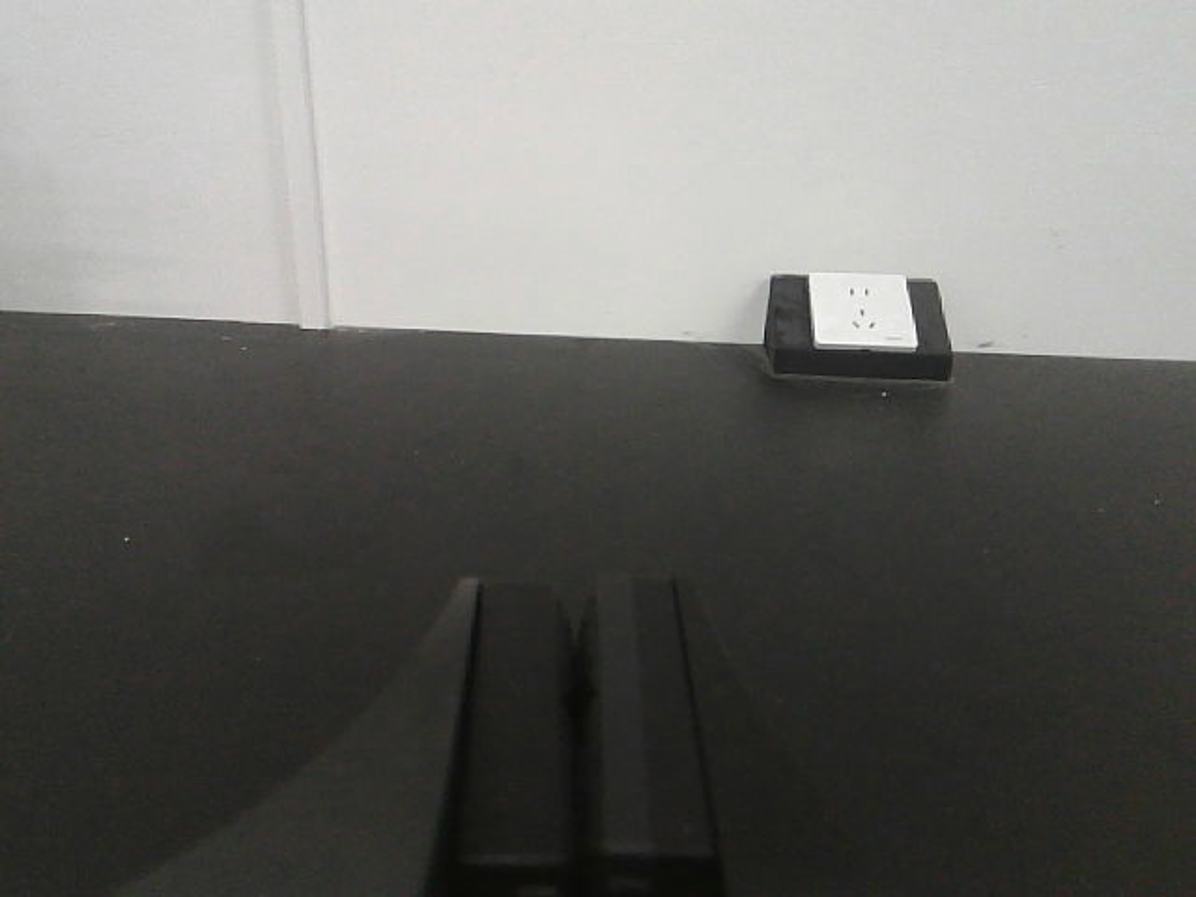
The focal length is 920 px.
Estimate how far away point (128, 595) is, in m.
0.444
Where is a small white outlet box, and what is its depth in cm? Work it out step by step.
Pixel: (856, 309)
Opposite edges: (811, 312), (911, 312)
Size in the image = 911 - 811 = 100 px
Physical size: about 8.4 cm
Distance = focal length * physical size / size in the image = 920 * 8.4 / 100 = 77.3 cm
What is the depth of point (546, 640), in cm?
10.3
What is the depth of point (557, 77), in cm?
77.3
